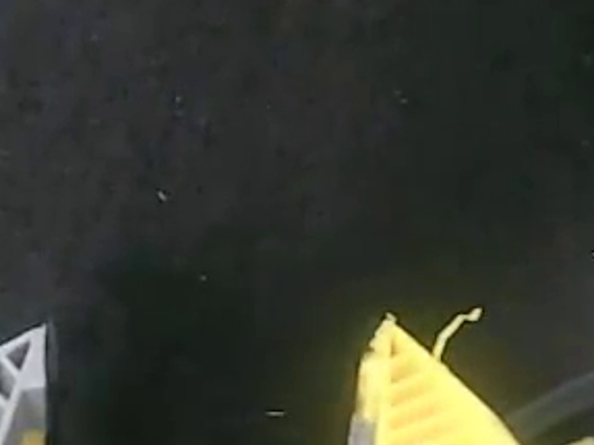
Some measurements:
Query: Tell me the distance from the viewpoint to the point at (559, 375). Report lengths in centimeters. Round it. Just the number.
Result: 15
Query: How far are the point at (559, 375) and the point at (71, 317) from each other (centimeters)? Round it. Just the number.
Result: 7
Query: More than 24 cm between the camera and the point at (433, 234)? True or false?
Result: False.
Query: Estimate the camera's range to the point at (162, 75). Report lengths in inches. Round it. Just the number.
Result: 5
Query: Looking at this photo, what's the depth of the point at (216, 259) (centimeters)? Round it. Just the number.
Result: 14
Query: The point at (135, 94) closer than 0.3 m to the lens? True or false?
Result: True.
